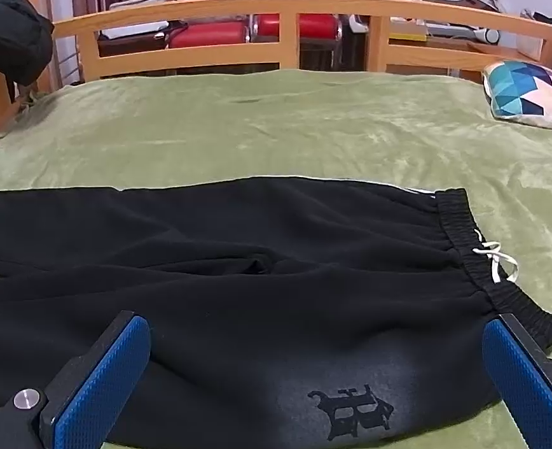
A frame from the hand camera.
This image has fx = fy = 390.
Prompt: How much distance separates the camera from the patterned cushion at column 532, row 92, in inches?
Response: It's roughly 34.6 inches from the lens.

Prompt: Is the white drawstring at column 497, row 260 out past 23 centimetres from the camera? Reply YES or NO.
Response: YES.

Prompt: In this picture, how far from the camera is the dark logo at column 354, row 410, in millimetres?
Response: 318 millimetres, roughly.

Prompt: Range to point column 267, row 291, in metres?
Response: It's about 0.381 metres away.

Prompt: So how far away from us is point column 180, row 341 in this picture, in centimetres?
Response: Around 36.6 centimetres.

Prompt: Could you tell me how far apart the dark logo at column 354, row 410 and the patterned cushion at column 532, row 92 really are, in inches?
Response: Roughly 39.5 inches in a straight line.

